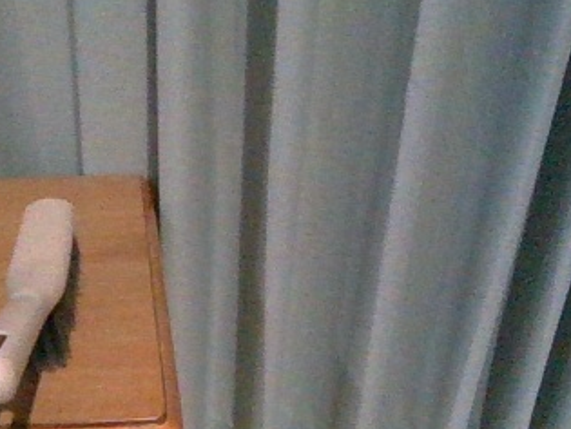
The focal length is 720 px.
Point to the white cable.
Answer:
No white cable in view
How far does the camera sit from pixel (423,129)? In inches, please.
Answer:
About 30.5 in
Can you estimate how far pixel (234,218) is from the curtains near (363,174)? In inches, please.
Answer:
About 5.9 in
